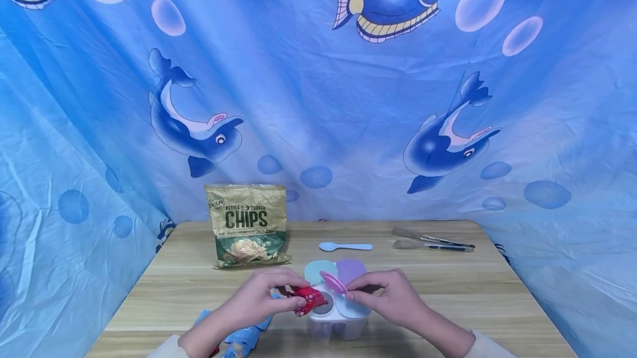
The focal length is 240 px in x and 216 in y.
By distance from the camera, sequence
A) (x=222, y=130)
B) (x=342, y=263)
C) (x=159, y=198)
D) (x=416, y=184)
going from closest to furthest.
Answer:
(x=342, y=263)
(x=222, y=130)
(x=416, y=184)
(x=159, y=198)

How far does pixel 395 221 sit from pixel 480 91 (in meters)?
0.480

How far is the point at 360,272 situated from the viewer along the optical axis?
1.640 feet

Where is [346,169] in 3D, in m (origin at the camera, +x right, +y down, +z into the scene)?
(0.073, -0.028, 0.642)

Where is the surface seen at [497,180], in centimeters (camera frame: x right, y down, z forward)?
(49.1, 0.5, 66.0)

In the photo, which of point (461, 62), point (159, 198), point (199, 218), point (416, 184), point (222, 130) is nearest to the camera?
point (461, 62)

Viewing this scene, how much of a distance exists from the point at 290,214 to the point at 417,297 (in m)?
0.489

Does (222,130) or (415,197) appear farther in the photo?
(415,197)

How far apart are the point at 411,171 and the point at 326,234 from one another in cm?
33.8

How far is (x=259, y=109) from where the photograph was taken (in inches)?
21.34

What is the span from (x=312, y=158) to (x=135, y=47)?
424 millimetres

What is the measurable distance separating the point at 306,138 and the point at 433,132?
290mm

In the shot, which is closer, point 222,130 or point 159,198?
point 222,130

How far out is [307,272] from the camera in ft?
1.655

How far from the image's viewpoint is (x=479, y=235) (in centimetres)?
75.2

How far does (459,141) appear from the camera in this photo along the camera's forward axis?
1.856 feet

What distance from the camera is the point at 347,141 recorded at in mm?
570

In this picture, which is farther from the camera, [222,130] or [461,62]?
[222,130]

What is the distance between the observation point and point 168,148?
0.631 m

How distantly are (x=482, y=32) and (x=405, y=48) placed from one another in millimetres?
125

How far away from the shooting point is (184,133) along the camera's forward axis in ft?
1.931

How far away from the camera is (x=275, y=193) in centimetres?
64.6

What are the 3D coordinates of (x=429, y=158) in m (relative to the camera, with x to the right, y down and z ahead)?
(0.275, -0.056, 0.598)
